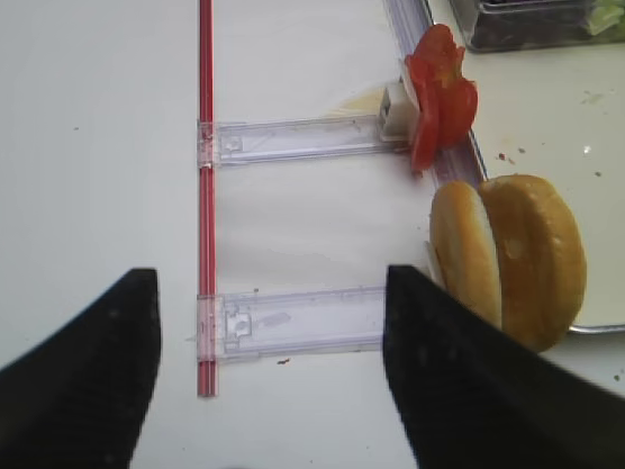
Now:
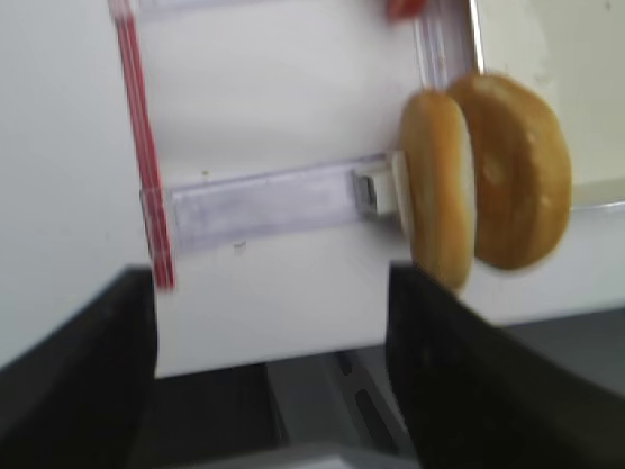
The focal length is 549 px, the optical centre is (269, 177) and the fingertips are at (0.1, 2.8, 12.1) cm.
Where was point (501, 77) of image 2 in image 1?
[504, 175]
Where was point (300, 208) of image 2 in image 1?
[342, 327]
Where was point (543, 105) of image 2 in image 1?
[538, 178]
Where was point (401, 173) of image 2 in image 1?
[431, 258]
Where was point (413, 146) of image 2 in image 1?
[438, 225]
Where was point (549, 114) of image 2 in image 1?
[545, 182]
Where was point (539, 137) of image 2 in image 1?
[538, 195]
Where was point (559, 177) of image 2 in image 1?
[565, 223]
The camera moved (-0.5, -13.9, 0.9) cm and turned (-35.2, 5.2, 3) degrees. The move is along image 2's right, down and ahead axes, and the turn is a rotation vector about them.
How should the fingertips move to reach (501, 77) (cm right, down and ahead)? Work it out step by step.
Match in image 1: (504, 175)
Lens distortion: small
With the camera's turn undone = (504, 175) rotated by (35.2, -5.2, -3) degrees = (481, -220)
Parallax in y = -220 - 77 = -297 px
Pixels from centre = -220 - 177 = -397 px
Depth = (focal length · move down - pixels from centre · move ahead) / parallax = (549 · (-13.9) - (-397) · 0.9) / (-297) = (-7631.1 - (-357.3)) / (-297) = -7273.8 / (-297) = 24.5 cm
Right of the camera = (x - centre x) · depth / focal length = (501 - 269) · 24.5 / 549 = 10.4 cm
Down from the camera = (y - centre y) · depth / focal length = (77 - 177) · 24.5 / 549 = -4.5 cm
Offset = (right, down, depth) - fingertips = (10.4, -4.5, 24.5) - (0.1, 2.8, 12.1) = (10.3, -7.3, 12.4) cm
Would closing now pinch that exact spot? no
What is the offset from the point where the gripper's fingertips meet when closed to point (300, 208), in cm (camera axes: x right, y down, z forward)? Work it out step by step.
Match in image 1: (342, 327)
Lens distortion: small
With the camera's turn undone = (342, 327) rotated by (35.2, -5.2, -3) degrees = (290, -25)
Parallax in y = -25 - 208 = -233 px
Pixels from centre = -25 - 177 = -202 px
Depth = (focal length · move down - pixels from centre · move ahead) / parallax = (549 · (-13.9) - (-202) · 0.9) / (-233) = (-7631.1 - (-181.8)) / (-233) = -7449.3 / (-233) = 32.0 cm
Right of the camera = (x - centre x) · depth / focal length = (300 - 269) · 32.0 / 549 = 1.8 cm
Down from the camera = (y - centre y) · depth / focal length = (208 - 177) · 32.0 / 549 = 1.8 cm
Offset = (right, down, depth) - fingertips = (1.8, 1.8, 32.0) - (0.1, 2.8, 12.1) = (1.7, -1.0, 19.9) cm
Would closing now pinch that exact spot? no
